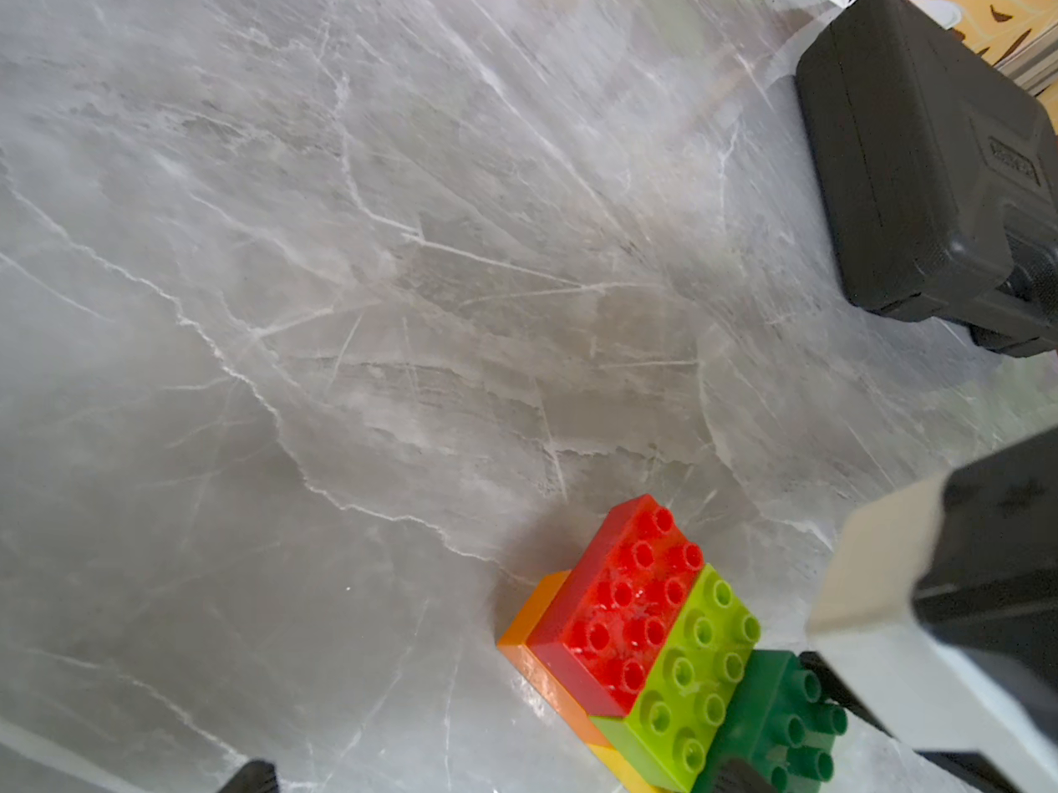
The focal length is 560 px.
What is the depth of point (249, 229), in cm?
19.3
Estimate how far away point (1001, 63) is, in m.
0.58
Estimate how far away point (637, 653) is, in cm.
17.7
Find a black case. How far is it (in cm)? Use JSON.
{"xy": [962, 240], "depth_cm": 31.0}
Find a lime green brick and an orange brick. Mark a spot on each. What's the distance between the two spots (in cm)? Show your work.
Lime green brick: pixel (661, 738), depth ≈ 17.3 cm
Orange brick: pixel (511, 643), depth ≈ 19.0 cm
Offset in the image plane ≈ 5.1 cm
Depth offset = 19.0 - 17.3 = 1.7 cm
Total distance = sqrt(offset in the image plane^2 + depth offset^2) = sqrt(5.1^2 + 1.7^2) = 5.4 cm
